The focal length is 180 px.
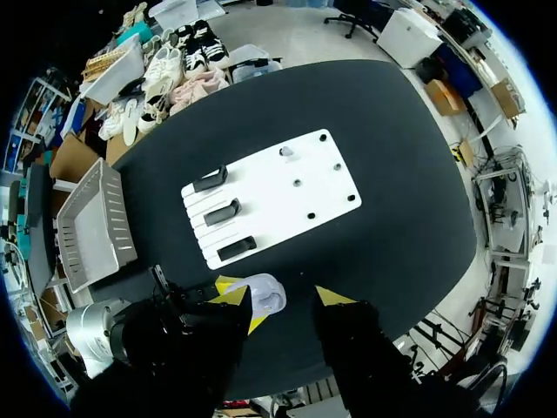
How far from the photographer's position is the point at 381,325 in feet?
1.046

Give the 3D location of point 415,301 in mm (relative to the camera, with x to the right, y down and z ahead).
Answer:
(319, 199, 322)

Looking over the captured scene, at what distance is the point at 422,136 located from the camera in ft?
1.084

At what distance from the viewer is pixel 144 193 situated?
0.311m

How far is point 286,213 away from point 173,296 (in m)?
0.216

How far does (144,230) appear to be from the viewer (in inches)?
12.17

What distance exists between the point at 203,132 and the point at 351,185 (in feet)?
0.999

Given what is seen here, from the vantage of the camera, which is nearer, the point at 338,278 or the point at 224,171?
the point at 224,171

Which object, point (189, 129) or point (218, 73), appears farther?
point (218, 73)

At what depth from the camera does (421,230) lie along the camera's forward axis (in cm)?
32.5

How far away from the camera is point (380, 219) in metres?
0.321

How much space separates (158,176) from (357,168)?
399mm

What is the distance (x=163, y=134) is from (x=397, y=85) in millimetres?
612

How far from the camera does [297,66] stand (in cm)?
32.6

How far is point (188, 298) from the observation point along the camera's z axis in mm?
152

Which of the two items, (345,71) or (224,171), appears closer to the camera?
(224,171)

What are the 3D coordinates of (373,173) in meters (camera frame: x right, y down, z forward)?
(0.180, -0.088, 0.322)

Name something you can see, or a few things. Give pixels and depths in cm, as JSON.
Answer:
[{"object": "case", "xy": [263, 295], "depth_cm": 14.4}]
